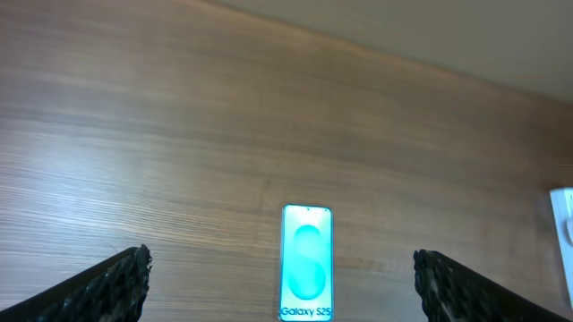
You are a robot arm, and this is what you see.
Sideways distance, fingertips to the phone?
2.7 cm to the right
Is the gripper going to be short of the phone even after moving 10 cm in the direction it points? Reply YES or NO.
YES
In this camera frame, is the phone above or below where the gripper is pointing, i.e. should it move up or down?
Down
